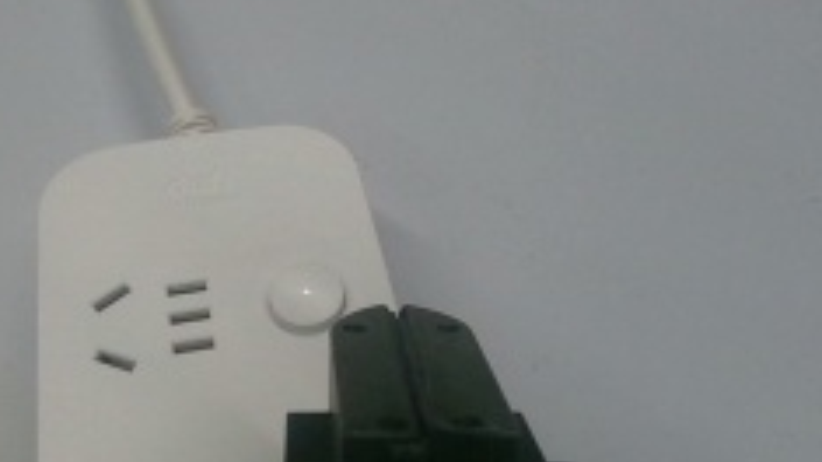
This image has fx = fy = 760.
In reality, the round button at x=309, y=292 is 0.014 m wide.
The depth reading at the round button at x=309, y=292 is 0.141 m.
